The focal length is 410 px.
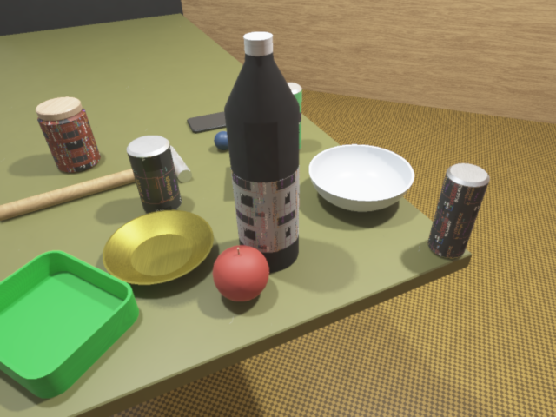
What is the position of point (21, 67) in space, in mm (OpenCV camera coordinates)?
(-839, -461, 1335)

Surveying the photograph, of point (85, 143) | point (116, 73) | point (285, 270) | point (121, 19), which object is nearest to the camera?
point (285, 270)

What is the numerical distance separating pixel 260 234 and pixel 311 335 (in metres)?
0.984

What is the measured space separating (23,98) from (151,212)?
722 millimetres

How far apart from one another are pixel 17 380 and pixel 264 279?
298 millimetres

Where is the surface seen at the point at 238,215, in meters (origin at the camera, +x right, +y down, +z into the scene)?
(-0.053, 0.010, 0.548)

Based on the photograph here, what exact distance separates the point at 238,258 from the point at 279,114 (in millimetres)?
186

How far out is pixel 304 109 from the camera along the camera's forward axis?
9.511 ft

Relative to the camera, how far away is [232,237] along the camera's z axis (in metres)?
0.646

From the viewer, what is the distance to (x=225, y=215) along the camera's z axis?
69.2 centimetres

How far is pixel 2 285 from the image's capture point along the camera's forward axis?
0.528 meters

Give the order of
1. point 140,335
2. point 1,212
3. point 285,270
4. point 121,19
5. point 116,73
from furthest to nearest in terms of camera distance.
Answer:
point 121,19, point 116,73, point 1,212, point 285,270, point 140,335

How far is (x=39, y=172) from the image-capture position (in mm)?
816

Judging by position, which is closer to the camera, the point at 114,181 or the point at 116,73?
the point at 114,181

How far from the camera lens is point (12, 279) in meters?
0.538

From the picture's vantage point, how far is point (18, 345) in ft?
1.628

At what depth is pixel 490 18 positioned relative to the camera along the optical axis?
244.3cm

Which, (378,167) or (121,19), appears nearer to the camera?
(378,167)

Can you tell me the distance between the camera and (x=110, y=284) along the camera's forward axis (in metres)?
0.541

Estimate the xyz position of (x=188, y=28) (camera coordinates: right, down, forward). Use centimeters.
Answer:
(-36.4, -73.7, 167.1)

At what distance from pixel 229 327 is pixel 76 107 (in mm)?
518

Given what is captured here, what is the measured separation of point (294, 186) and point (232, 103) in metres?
0.131

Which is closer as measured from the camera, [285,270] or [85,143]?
[285,270]
